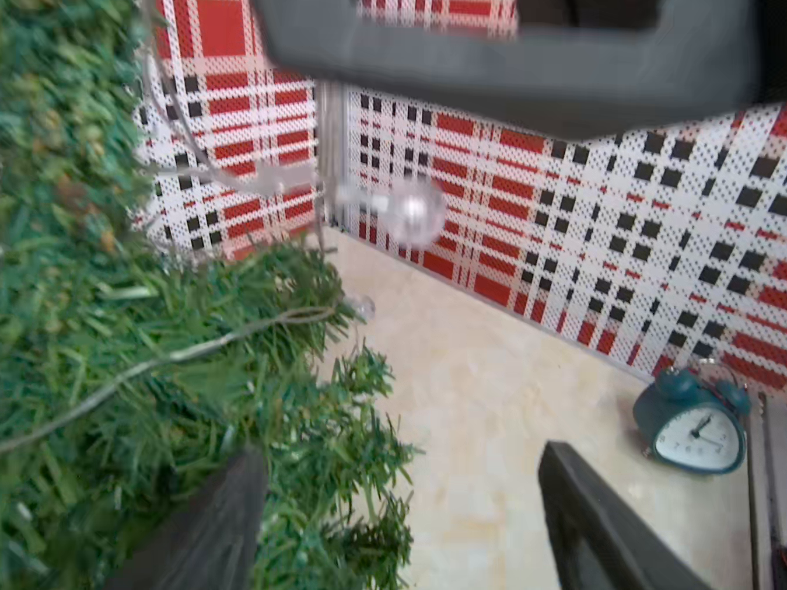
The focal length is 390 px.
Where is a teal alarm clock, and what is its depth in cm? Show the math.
Pixel: (687, 412)
Edge pixels: (679, 467), (703, 381)
Size in pixels = √((703 − 679)² + (467 − 381)²) = 89 px
True size ≈ 8.9 cm
Depth = focal length × true size / size in pixels = 390 × 8.9 / 89 = 39.0 cm
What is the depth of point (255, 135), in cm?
67.5
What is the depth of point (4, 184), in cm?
10.6
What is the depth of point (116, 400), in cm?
12.5
